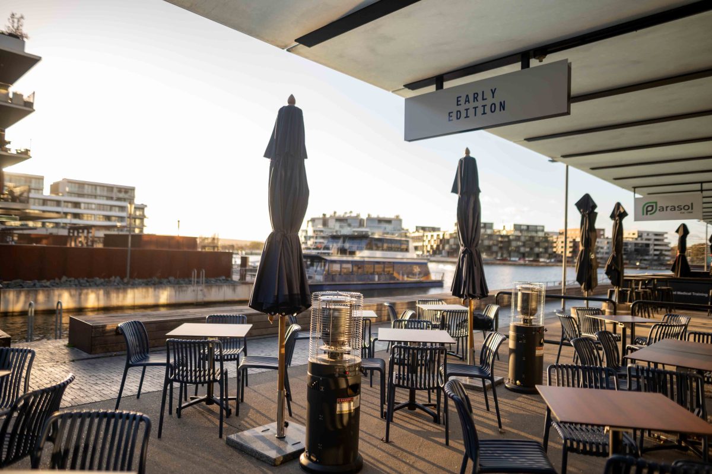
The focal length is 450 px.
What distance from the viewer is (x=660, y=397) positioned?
9.56 feet

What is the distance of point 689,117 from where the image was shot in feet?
19.6

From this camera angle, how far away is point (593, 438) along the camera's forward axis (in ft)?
9.72

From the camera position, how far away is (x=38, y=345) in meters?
6.95

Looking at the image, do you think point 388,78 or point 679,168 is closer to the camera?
point 388,78

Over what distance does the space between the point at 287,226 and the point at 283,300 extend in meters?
0.63

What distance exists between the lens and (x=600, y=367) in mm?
3545

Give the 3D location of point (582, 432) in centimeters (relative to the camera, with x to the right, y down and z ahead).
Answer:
(157, 135, 308)

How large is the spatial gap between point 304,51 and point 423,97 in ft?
4.31

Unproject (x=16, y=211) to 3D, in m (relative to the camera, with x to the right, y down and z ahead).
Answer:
(-20.12, -1.53, 26.41)

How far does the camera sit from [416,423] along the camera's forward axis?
176 inches

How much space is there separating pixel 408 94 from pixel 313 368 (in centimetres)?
391

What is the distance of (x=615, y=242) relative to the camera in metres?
11.4

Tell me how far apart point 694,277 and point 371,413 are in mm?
16610

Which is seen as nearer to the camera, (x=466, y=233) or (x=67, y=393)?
(x=67, y=393)

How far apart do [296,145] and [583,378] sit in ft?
9.93

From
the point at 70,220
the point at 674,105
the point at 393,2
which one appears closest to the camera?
the point at 393,2

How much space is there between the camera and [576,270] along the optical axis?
403 inches

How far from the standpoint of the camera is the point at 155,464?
333 cm

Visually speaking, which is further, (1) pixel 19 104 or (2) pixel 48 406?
(1) pixel 19 104

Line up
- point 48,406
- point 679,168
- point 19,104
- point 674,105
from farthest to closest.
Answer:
point 19,104 → point 679,168 → point 674,105 → point 48,406

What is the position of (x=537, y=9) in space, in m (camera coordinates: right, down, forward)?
(1.46, -1.83, 3.60)

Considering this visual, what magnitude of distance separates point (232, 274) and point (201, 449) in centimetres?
2994
